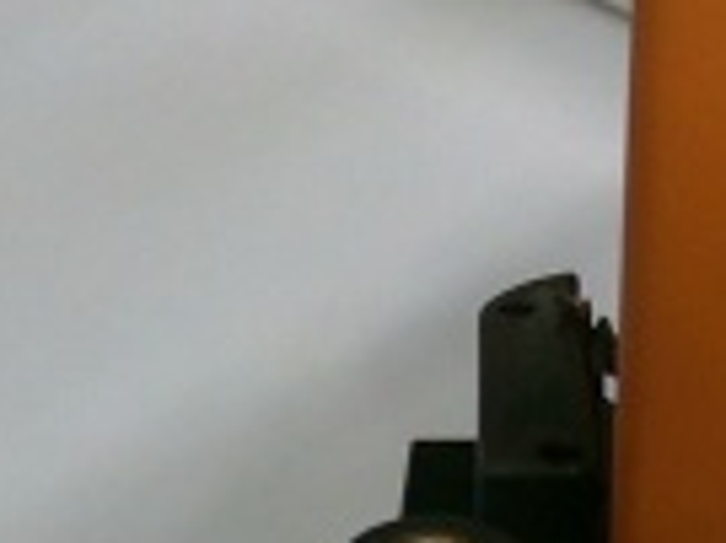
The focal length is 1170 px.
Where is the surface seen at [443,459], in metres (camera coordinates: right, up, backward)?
(0.007, -0.016, -0.099)

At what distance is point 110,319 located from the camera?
0.291 metres

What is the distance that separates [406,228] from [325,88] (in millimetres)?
70

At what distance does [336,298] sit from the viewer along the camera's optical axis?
29.4 centimetres

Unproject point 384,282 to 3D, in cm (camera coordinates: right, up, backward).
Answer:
(0.6, -0.3, -29.8)

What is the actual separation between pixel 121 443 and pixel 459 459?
0.578ft

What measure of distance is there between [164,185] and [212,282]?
0.042 meters

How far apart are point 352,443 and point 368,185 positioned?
0.092 m

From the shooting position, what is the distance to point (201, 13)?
0.397 meters

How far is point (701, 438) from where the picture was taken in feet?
0.225

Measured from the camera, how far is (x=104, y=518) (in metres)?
0.248

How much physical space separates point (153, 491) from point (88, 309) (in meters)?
0.061

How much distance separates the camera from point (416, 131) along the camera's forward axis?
345 mm

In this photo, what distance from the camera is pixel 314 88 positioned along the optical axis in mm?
363

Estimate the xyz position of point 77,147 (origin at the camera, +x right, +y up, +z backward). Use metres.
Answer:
(-0.079, 0.034, -0.345)

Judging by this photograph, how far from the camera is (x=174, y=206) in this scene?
0.323 meters

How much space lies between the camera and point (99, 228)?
31.8cm
